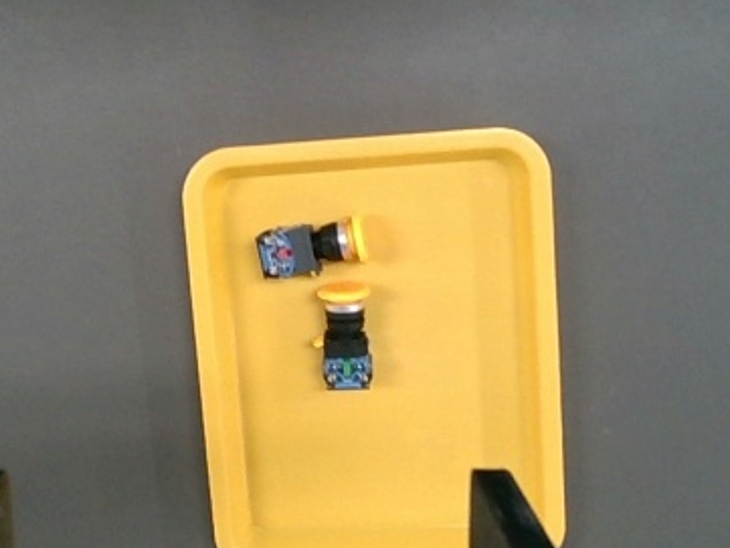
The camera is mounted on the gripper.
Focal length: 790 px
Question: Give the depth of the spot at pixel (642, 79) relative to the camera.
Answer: 58 cm from the camera.

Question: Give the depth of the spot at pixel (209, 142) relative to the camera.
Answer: 59 cm from the camera.

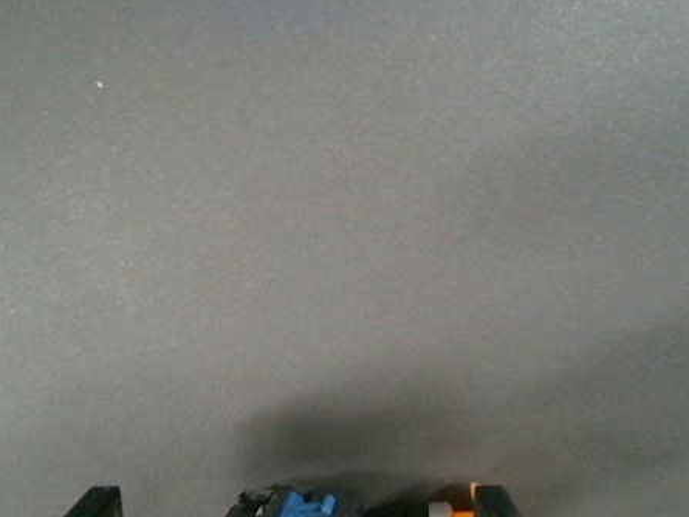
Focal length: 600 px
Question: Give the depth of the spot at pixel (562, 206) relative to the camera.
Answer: 17 cm from the camera.

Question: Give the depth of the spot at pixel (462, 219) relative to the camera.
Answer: 17 cm from the camera.

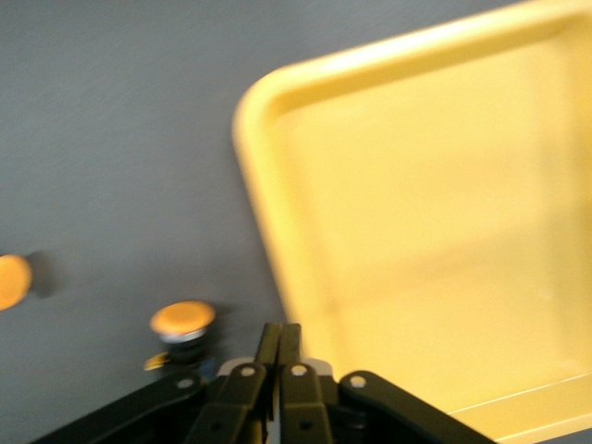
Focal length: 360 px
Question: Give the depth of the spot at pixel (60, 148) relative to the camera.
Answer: 26 cm from the camera.

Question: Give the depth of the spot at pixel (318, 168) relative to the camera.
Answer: 27 cm from the camera.

